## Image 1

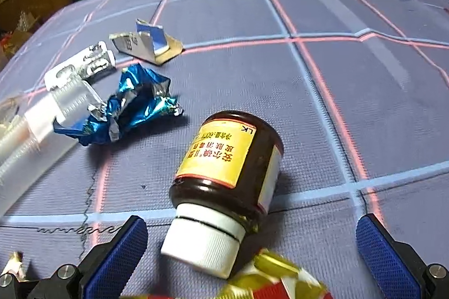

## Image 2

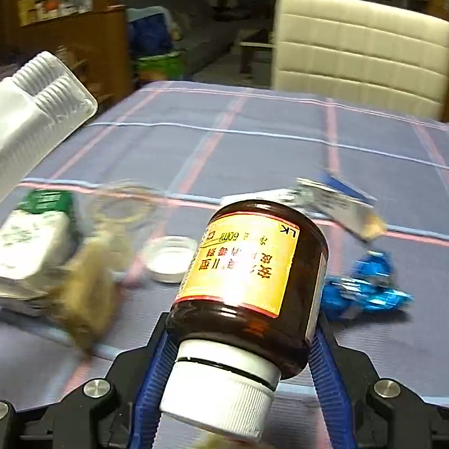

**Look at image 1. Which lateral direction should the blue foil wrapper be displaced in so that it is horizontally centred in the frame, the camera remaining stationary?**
right

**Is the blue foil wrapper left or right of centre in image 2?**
right

